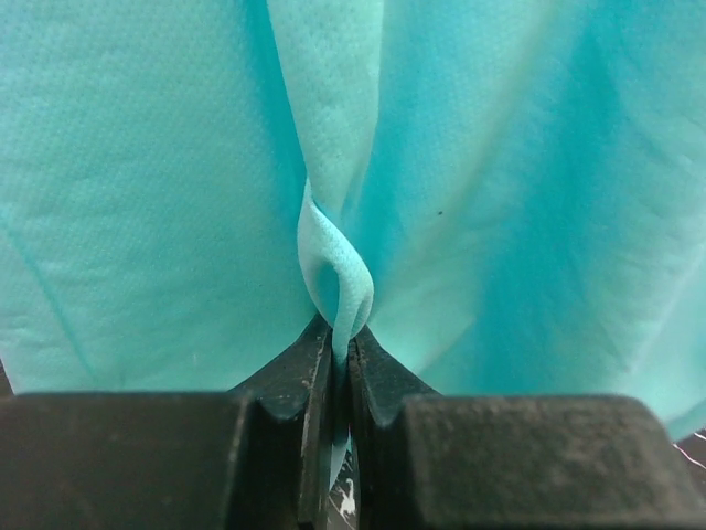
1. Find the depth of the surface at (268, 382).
around 0.086 m
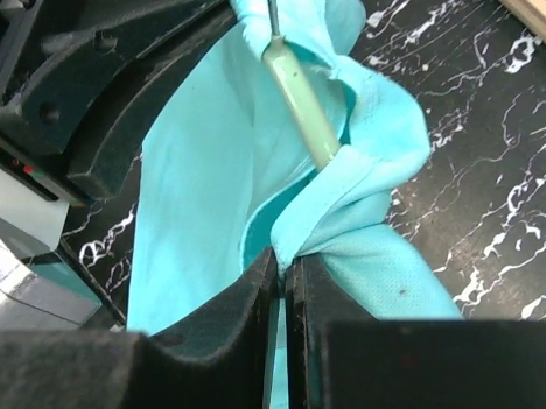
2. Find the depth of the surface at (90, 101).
around 0.169 m
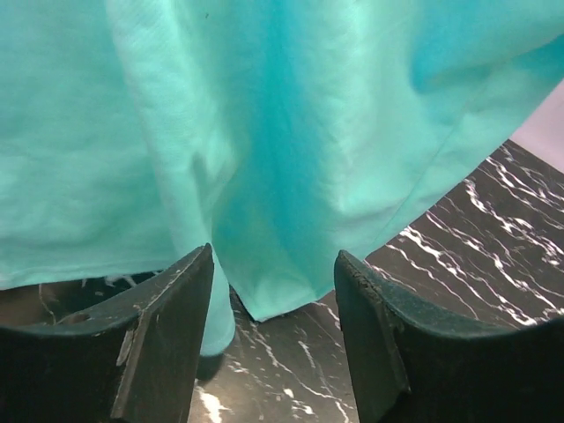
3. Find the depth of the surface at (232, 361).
around 0.318 m
